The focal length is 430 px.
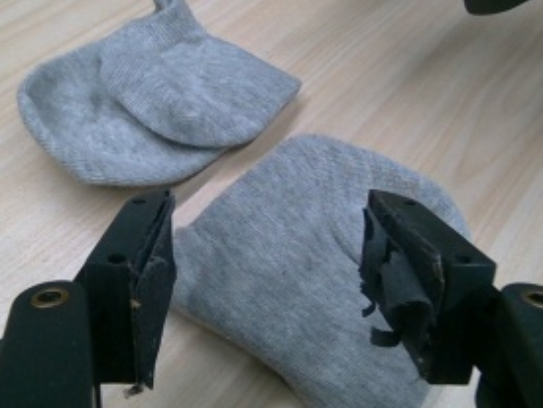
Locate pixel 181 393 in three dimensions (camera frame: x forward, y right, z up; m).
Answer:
(0.117, -0.025, -0.053)

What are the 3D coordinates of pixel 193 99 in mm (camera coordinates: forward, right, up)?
(152, -28, 38)

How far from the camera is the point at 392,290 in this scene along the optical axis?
0.282 feet

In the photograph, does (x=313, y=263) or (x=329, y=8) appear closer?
(x=313, y=263)

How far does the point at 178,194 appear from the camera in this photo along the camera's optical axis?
0.150m

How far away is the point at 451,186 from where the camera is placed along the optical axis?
0.172m

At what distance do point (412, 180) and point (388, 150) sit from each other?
44 mm

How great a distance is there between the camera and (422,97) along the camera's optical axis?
0.195m

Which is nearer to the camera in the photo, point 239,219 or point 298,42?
point 239,219

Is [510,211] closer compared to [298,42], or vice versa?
[510,211]

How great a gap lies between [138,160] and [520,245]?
0.141 meters

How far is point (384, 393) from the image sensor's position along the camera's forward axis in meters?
0.116

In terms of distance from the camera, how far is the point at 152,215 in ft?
0.282

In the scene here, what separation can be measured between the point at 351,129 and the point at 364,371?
0.098 m

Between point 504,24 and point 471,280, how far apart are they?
0.214 m

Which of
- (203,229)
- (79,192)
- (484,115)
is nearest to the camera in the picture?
(203,229)

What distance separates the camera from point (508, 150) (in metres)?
0.187

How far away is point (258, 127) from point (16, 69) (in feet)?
0.343

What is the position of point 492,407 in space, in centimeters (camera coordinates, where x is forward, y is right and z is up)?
(7.0, 3.5, -3.2)

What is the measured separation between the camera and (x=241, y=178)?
13.2 centimetres

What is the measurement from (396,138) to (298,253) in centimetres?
7.8

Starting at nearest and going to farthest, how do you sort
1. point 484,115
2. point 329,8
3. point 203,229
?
1. point 203,229
2. point 484,115
3. point 329,8

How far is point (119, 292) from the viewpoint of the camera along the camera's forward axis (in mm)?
69
